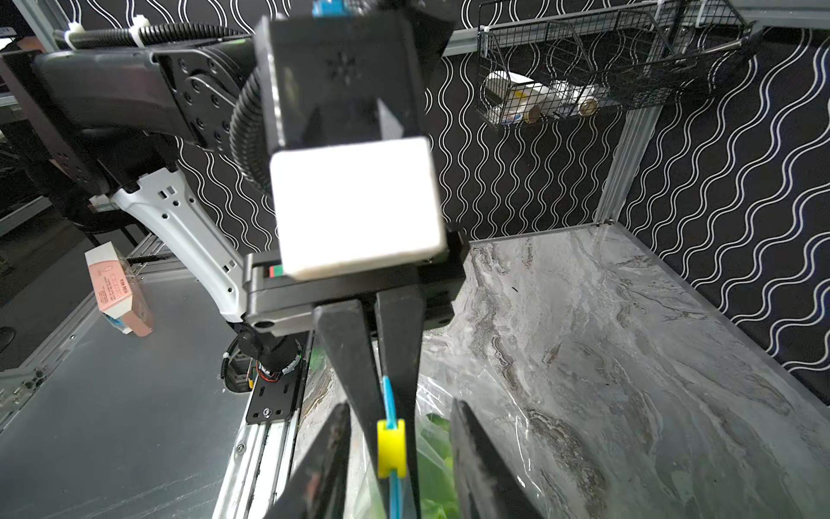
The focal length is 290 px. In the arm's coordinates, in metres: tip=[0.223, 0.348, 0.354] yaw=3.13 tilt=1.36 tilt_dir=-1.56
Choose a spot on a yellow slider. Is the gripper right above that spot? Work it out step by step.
Yellow slider: pixel (392, 446)
Going straight down, the gripper lands at: (405, 420)
Error right in the picture: about -0.005 m
Error up in the picture: about -0.005 m
Picture right, in the arm's axes = (cos(yaw), sin(yaw)) = (cos(3.13), sin(3.13)) = (-1.000, 0.012)
Picture up, in the arm's axes = (-sin(yaw), cos(yaw)) = (-0.012, -1.000)
Move = error right * picture right + error up * picture up = -0.005 * (-1.000, 0.012) + (-0.005) * (-0.012, -1.000) = (0.005, 0.005) m
Goal = tip + move = (0.223, 0.348) + (0.005, 0.005) = (0.228, 0.353) m
Distance to move = sqrt(0.005^2 + 0.005^2) = 0.007 m
Lined up (within 0.02 m)? 0.007 < 0.02, so yes
